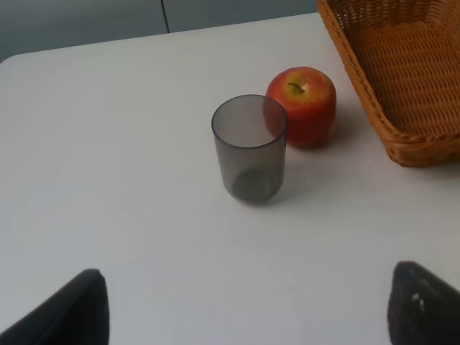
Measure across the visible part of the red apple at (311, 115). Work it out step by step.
True size ≈ 9.0 cm
Edges: (290, 68), (323, 141)
Apparent size = √((323 - 290)² + (141 - 68)²) = 80 px
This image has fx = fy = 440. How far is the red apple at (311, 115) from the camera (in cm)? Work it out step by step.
Distance = focal length · true size / apparent size = 440 · 9.0 / 80 = 49.5 cm
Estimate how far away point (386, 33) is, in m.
0.61
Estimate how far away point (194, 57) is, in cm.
62.6
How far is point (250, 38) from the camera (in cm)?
64.7
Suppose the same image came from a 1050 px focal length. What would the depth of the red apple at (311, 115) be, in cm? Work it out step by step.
Distance = focal length · true size / apparent size = 1050 · 9.0 / 80 = 118.1 cm
